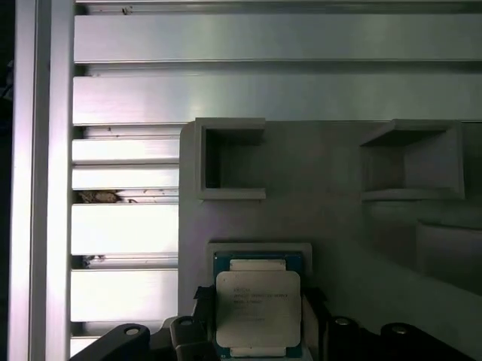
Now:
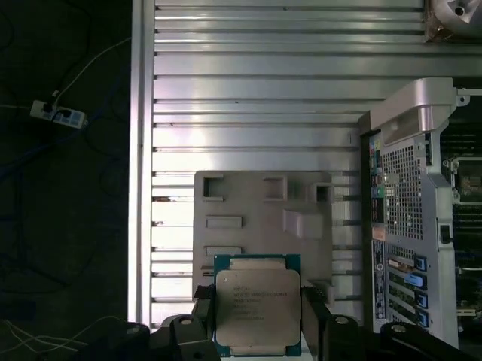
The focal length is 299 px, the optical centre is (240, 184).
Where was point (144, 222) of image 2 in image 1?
[51, 257]
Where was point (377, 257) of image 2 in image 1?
out of view
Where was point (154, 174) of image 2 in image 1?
[79, 132]
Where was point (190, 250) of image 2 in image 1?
hidden
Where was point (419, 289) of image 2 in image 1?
out of view
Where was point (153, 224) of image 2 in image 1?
[76, 261]
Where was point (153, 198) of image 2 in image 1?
[75, 194]
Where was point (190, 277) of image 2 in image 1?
out of view
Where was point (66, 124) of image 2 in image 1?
hidden
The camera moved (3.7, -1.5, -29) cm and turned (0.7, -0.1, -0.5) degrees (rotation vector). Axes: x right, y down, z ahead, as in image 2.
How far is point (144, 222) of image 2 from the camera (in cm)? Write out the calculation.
Same point in image 1: (51, 257)
Lens distortion: small
With the camera's turn undone = (51, 257) rotated by (-0.7, 0.1, 0.5) degrees = (51, 259)
Disparity in x = 51 − 144 = -93 px
Pixels from centre = 51 − 240 = -189 px
Depth = (focal length × move right − pixels from centre × move ahead) / disparity = (299 × 3.7 − (-189) × (-29)) / (-93) = (1106.3 − 5481) / (-93) = -4374.7 / (-93) = 47.0 cm
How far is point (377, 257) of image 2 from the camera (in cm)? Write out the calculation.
Same point in image 1: out of view, so can't triangulate
Estimated depth ≈ 45.3 cm
